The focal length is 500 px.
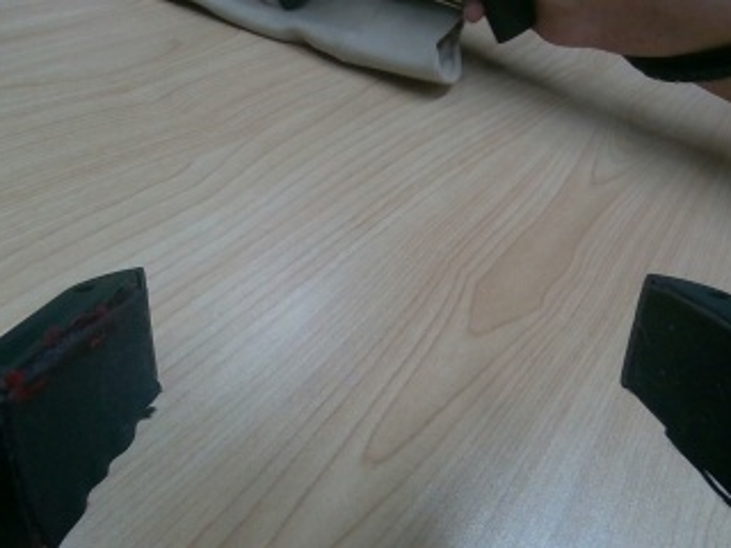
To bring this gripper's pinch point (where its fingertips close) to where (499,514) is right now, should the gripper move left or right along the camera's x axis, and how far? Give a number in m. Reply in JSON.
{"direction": "right", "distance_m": 0.030}

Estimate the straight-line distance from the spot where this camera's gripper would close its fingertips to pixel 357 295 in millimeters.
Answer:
56

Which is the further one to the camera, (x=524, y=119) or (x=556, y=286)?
(x=524, y=119)

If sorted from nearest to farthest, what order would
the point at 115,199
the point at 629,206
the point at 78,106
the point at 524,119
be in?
the point at 115,199
the point at 78,106
the point at 629,206
the point at 524,119

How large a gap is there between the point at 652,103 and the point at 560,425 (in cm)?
27.2

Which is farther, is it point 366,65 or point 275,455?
point 366,65

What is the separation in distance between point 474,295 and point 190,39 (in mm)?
219

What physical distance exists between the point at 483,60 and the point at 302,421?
28.1 centimetres

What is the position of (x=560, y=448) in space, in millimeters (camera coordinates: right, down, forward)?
(56, 50, 144)

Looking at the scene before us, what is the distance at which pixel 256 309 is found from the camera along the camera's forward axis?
0.517 feet

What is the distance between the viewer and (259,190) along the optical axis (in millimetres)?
197

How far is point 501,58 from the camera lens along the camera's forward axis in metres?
0.338

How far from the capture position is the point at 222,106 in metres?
0.235

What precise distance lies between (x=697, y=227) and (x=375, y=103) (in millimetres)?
167

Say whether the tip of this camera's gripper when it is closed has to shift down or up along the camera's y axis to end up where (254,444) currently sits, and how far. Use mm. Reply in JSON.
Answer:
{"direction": "down", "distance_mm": 37}

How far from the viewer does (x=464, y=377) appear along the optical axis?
0.155 meters

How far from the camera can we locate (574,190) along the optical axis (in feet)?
0.788

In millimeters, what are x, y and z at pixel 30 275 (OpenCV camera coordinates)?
(-105, 0, 149)

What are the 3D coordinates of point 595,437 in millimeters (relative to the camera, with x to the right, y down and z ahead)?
(68, 48, 149)

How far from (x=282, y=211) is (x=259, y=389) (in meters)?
0.078

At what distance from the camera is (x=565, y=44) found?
28.5 centimetres

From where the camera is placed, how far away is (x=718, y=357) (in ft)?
0.239

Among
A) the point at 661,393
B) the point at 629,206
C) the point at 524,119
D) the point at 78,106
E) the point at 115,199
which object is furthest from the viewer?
the point at 524,119

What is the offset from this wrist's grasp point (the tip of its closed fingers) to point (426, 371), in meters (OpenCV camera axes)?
(0.014, 0.022, 0.040)

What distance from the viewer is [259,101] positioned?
9.58 inches

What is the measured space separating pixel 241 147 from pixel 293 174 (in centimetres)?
2.9

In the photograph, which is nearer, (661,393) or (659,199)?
(661,393)
